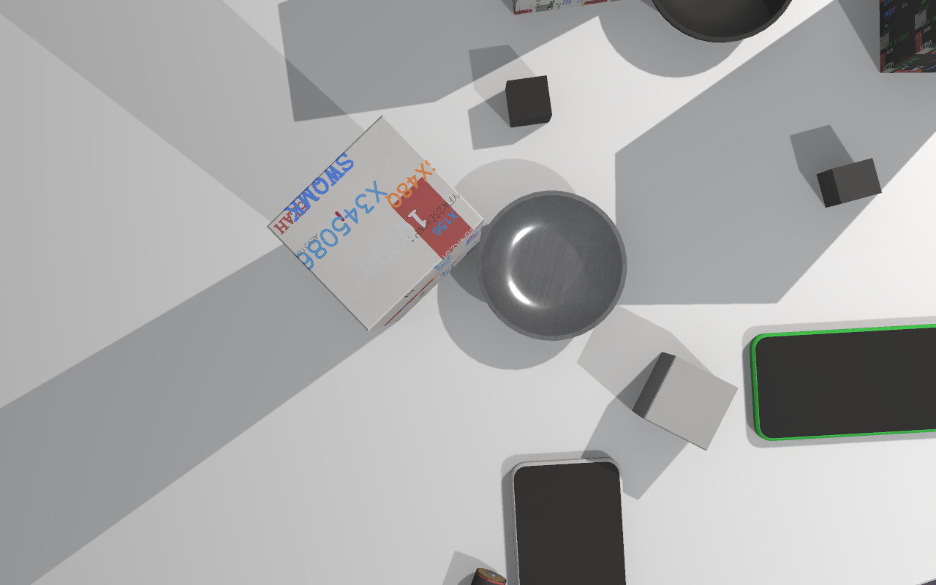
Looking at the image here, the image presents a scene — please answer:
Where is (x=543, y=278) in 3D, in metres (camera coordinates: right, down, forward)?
(0.050, -0.009, 0.636)

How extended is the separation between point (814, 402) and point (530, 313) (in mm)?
194

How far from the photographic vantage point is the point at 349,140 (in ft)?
2.101

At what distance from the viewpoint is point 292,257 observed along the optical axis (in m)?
0.640

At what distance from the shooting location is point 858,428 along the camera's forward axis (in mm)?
631

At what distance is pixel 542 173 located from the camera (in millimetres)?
640

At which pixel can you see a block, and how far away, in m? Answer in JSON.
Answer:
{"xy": [849, 183], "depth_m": 0.613}

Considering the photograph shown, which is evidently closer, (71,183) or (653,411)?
(653,411)

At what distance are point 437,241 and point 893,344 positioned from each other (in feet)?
1.156

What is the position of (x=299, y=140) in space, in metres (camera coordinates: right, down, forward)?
(-0.112, -0.100, 0.640)

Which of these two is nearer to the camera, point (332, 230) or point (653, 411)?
point (332, 230)

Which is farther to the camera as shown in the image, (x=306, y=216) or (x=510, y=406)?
(x=510, y=406)

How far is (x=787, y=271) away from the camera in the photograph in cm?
64.0

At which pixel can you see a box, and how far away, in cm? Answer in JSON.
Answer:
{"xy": [379, 227], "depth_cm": 44.2}

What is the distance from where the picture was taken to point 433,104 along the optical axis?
64.1cm

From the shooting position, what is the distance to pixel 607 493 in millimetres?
631

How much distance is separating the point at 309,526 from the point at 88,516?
14.6 cm

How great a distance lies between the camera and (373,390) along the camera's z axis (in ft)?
2.098

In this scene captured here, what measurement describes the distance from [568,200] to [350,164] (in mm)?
212
